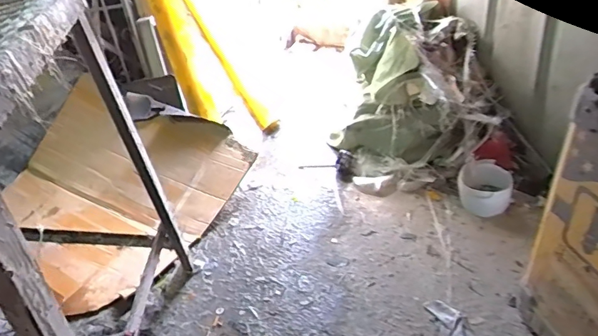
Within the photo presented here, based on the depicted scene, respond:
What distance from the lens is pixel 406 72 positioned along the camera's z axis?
1.53 metres

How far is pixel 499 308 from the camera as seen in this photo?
3.675ft

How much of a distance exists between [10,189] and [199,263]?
809 mm

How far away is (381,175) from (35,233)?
1.04 metres

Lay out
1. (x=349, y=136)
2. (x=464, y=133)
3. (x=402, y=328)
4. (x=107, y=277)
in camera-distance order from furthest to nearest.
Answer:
(x=349, y=136) → (x=464, y=133) → (x=107, y=277) → (x=402, y=328)

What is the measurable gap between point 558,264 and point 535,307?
169mm

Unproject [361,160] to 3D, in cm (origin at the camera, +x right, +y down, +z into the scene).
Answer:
(21.9, -2.7, 160.1)

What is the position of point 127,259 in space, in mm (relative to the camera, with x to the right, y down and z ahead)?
(-498, 267, 1328)

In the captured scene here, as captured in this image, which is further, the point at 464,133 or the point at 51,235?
the point at 464,133

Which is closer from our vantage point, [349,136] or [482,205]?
[482,205]

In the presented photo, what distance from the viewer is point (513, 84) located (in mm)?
1479

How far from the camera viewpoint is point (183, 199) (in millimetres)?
1540

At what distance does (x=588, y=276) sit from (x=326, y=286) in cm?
61.5

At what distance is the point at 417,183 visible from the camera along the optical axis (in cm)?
150.3

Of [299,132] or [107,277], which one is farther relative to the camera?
[299,132]

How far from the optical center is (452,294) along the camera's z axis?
1.18 metres

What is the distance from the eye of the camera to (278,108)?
2.03 metres

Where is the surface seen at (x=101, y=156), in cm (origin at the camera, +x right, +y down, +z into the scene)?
(-72.6, -4.3, 167.7)

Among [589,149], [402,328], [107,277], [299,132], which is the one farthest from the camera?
[299,132]

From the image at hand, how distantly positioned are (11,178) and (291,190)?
1.01 meters

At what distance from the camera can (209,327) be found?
1.16 m

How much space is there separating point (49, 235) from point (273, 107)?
109.9cm

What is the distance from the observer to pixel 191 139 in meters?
1.67
